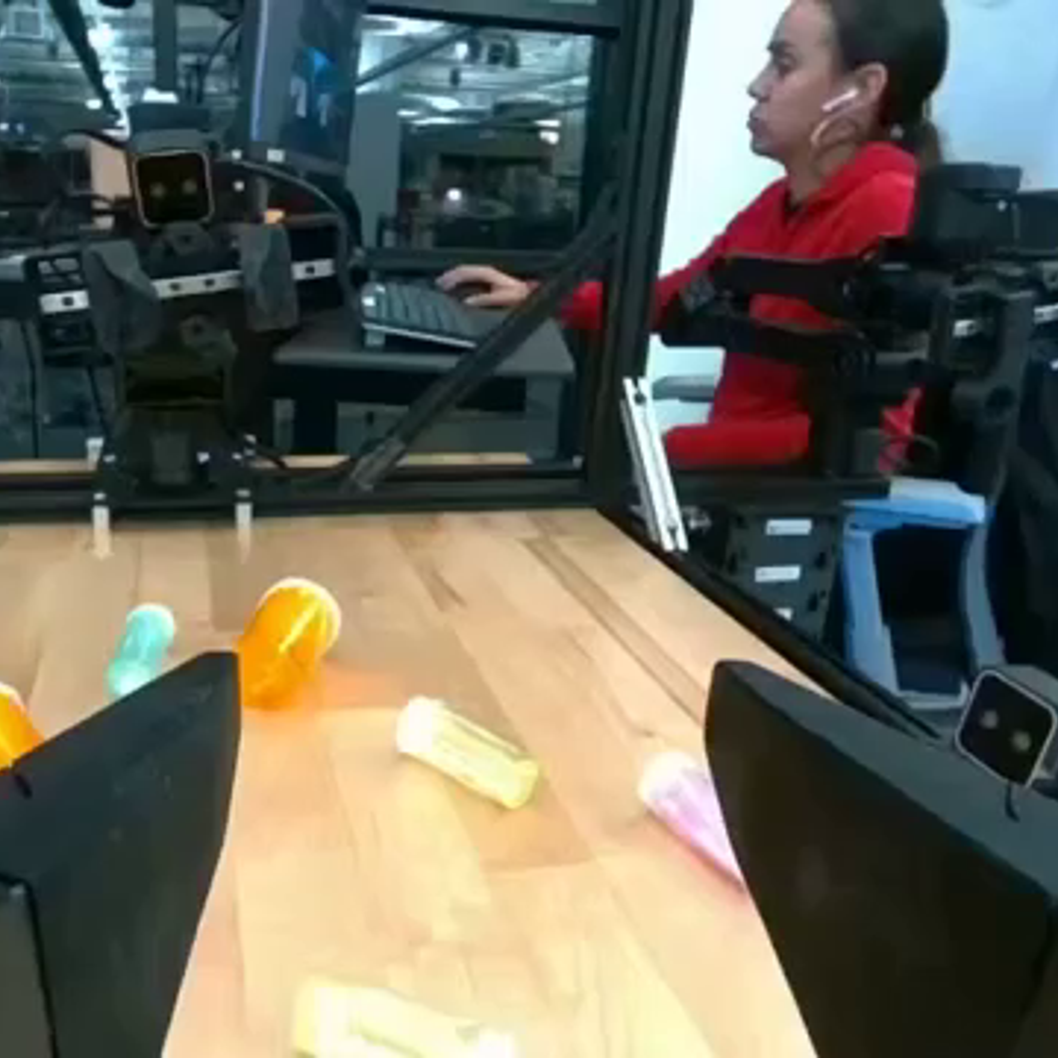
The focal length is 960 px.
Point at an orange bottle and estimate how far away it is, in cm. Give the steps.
Location: (289, 633)
Endpoints: (249, 624), (316, 666)
Apparent span = sqrt((316 - 249)^2 + (666 - 624)^2) = 79 px
Real span ≈ 4.2 cm
Distance from the camera = focal length * real span / apparent span = 960 * 4.2 / 79 = 51.0 cm
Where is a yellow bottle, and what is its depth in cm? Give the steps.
Location: (439, 736)
Endpoints: (400, 715), (532, 787)
Apparent span = sqrt((532 - 400)^2 + (787 - 715)^2) = 150 px
Real span ≈ 7.1 cm
Distance from the camera = focal length * real span / apparent span = 960 * 7.1 / 150 = 45.4 cm
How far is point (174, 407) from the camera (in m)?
0.739
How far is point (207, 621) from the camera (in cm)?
59.5
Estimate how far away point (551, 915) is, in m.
0.354
